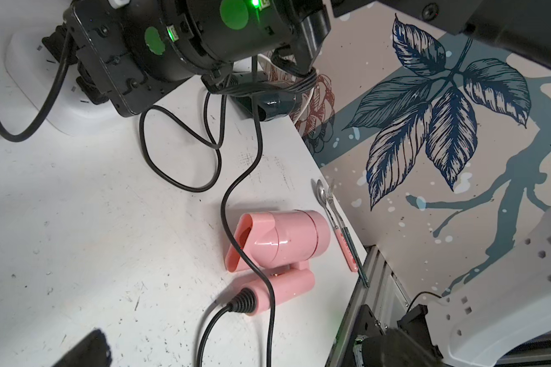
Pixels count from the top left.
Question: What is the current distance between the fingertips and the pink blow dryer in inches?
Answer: 9.5

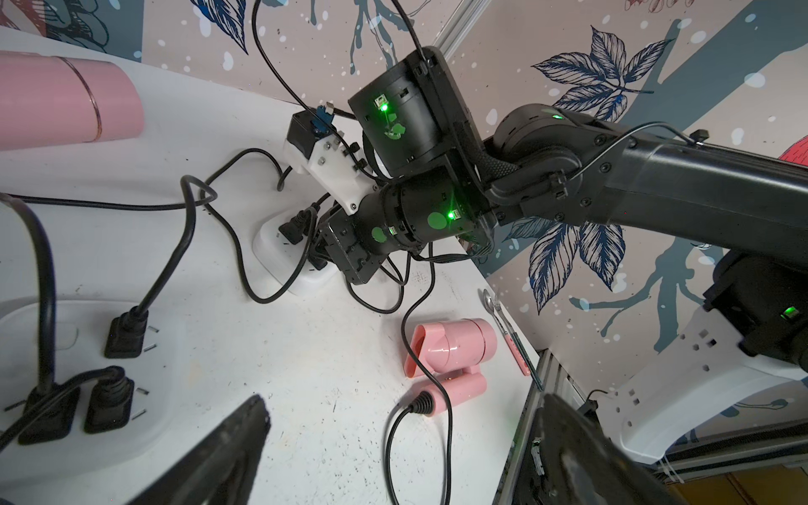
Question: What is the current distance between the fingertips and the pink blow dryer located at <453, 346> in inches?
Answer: 12.2

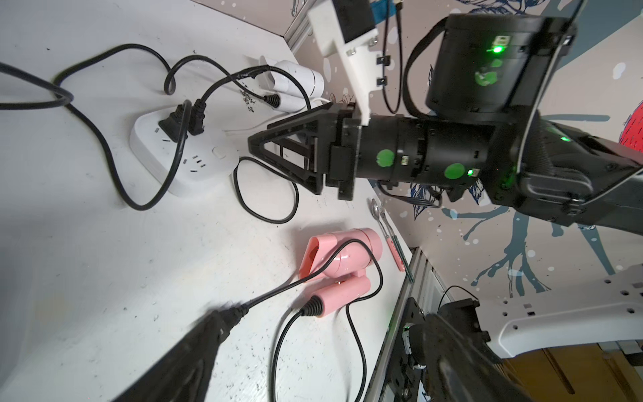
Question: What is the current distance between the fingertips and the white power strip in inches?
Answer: 9.9

